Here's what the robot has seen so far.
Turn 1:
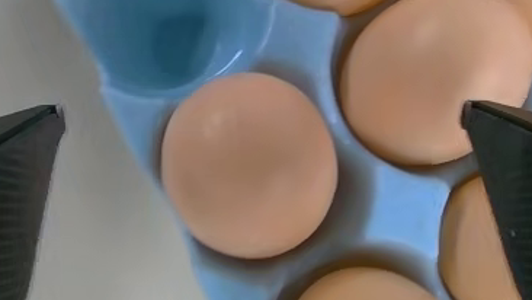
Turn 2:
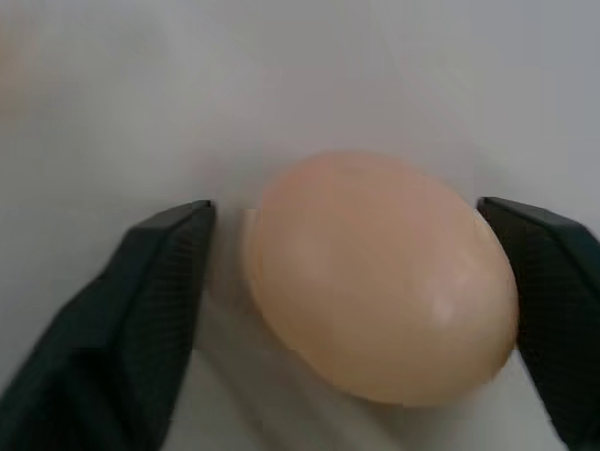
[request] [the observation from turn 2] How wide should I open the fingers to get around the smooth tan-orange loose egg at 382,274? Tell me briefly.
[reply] Looks like 5.0 centimeters.
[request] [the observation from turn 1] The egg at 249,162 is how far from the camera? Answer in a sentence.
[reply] Its depth is about 10.9 centimeters.
